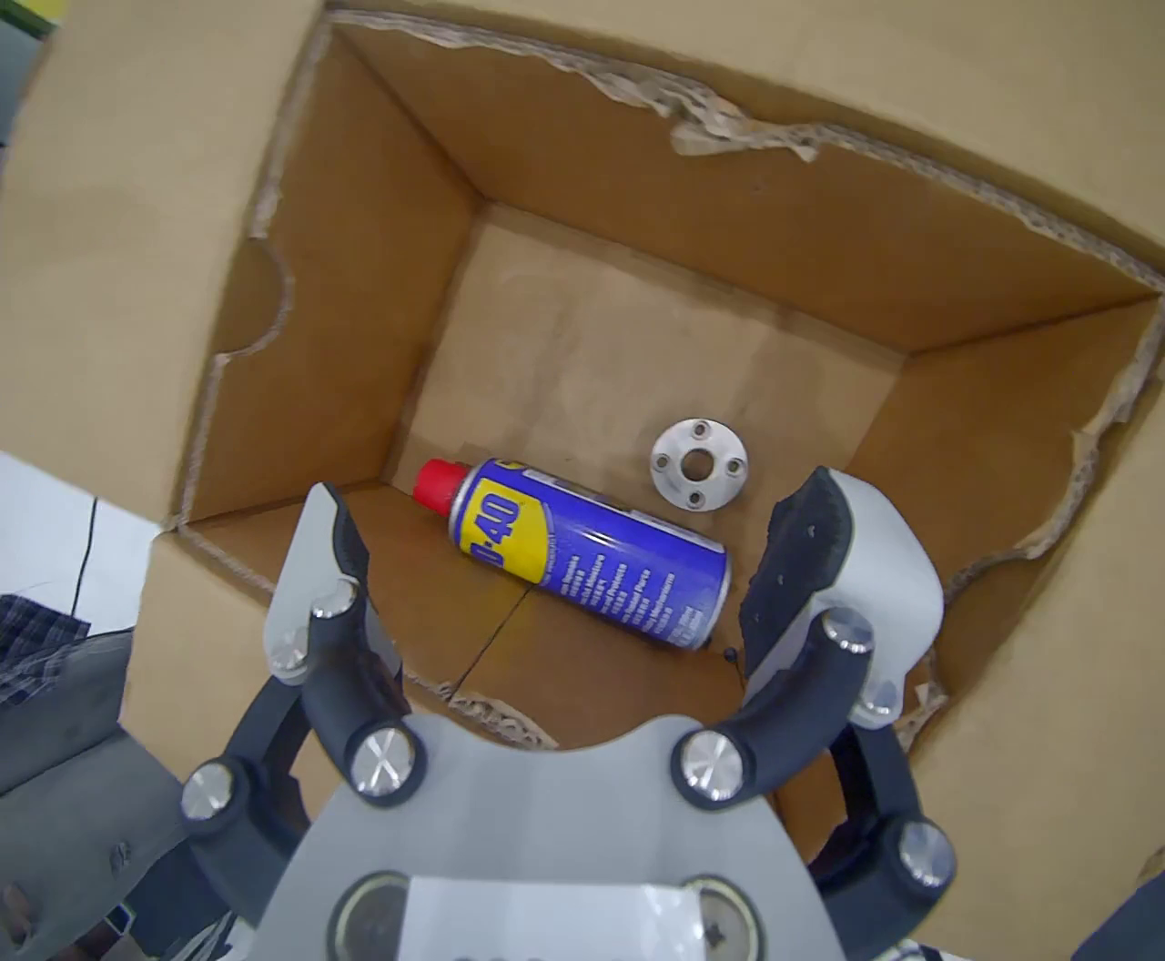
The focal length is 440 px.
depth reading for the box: 16.8 centimeters
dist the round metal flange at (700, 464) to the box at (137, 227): 30.0 centimeters
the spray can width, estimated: 6.1 centimeters
